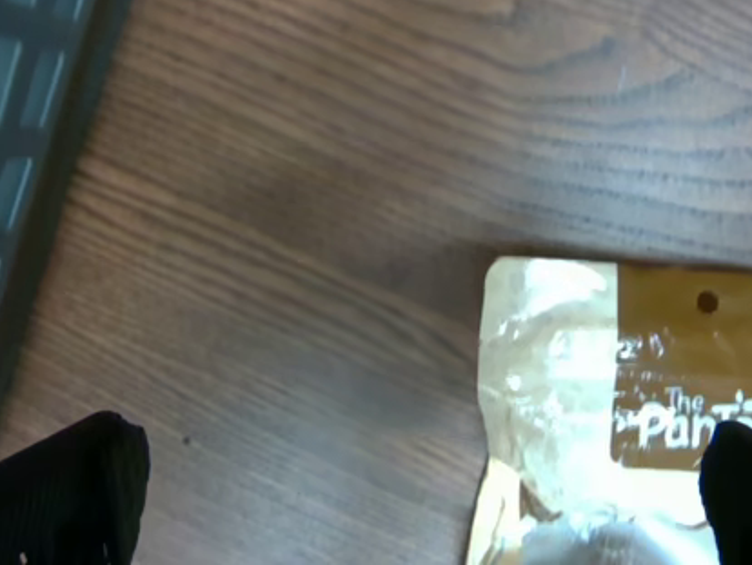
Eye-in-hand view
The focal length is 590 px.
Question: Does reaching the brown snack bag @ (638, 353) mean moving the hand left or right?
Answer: right

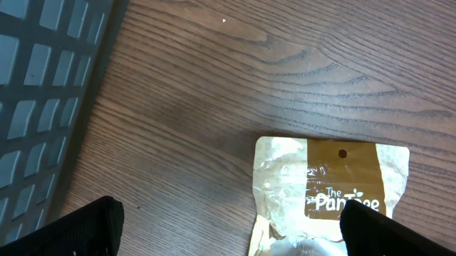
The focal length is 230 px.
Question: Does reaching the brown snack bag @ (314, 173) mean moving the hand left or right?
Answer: right

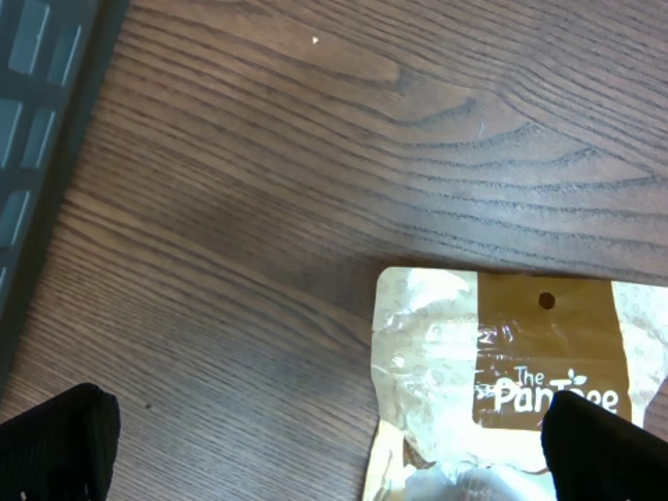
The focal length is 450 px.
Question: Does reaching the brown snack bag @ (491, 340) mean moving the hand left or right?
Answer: right

